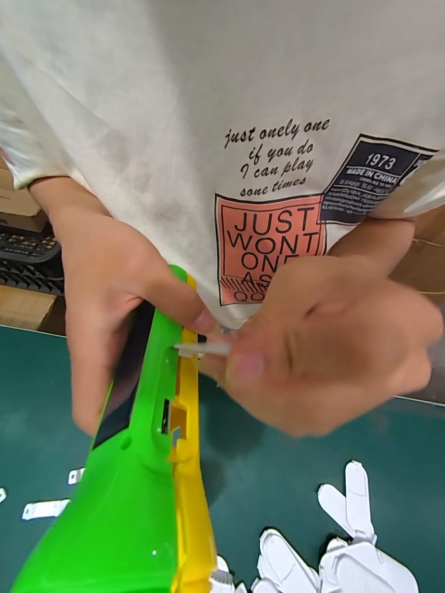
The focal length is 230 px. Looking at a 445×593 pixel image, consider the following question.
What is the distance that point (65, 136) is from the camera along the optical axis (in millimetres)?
158

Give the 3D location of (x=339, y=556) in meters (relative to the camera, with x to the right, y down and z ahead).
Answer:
(0.091, 0.202, 0.179)

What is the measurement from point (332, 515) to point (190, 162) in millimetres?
307

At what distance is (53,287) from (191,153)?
20.83 inches

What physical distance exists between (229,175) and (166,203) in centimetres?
5.7

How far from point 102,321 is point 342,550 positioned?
251mm

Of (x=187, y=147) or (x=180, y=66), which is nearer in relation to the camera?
(x=180, y=66)

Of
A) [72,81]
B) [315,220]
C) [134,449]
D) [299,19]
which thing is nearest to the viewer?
[134,449]

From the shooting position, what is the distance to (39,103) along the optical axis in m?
0.15

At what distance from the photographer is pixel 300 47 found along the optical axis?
118 millimetres

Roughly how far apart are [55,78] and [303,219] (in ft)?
0.62

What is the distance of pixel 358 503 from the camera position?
20.3 centimetres

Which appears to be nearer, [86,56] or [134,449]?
[134,449]

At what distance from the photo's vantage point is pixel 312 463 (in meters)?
0.22

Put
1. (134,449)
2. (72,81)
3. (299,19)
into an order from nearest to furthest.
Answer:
(134,449) < (299,19) < (72,81)

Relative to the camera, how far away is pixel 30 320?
1.663ft

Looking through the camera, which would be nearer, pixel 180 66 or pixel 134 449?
pixel 134 449

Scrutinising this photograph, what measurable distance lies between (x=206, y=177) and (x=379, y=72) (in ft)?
0.37

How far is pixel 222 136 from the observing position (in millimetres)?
147

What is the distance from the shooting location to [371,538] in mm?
190

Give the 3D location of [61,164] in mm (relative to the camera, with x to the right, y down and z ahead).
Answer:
(-152, -125, 217)

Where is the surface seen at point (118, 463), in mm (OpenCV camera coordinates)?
(-34, 55, 76)

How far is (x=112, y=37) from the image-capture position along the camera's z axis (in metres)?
0.12
